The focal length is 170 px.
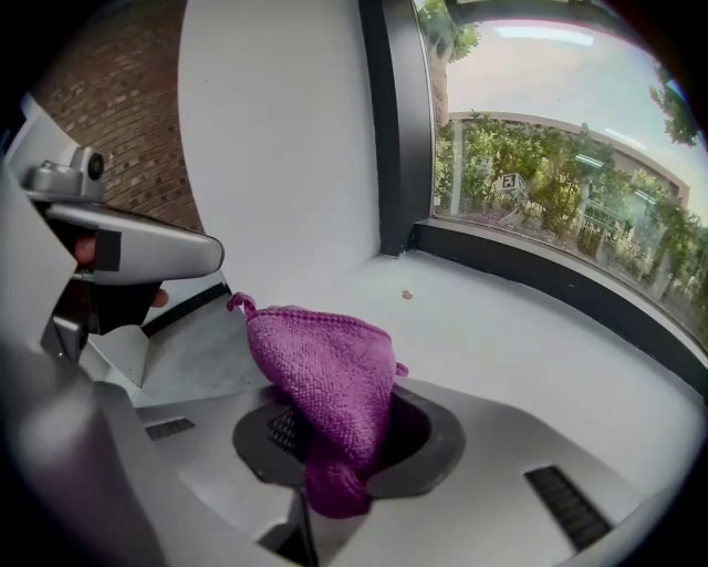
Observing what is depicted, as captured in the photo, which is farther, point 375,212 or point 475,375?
point 375,212

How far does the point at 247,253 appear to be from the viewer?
16.0cm

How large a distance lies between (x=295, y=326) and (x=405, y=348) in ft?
0.363

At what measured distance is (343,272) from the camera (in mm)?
270

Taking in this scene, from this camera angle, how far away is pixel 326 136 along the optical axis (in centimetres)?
16.5

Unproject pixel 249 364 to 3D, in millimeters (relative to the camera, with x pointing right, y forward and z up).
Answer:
(-421, 583, -309)

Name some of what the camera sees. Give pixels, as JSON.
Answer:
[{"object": "cloth", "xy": [326, 371]}]

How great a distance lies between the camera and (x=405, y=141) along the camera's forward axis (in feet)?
0.631

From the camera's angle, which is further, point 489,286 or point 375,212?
point 375,212

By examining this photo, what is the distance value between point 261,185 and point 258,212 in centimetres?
2.8

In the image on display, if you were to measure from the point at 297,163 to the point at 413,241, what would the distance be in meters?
0.235

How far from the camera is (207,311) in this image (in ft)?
2.931

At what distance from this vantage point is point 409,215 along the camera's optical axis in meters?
0.267

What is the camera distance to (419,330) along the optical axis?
0.537 ft

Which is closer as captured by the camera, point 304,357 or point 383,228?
point 304,357

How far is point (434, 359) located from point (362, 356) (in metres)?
0.090

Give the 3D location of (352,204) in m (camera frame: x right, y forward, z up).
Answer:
(-0.002, 0.231, 0.124)

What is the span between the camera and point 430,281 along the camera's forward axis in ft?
0.740
